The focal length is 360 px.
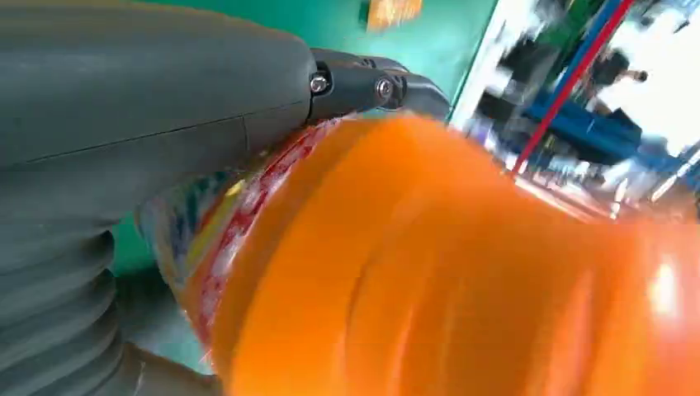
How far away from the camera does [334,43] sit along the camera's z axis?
0.402 m
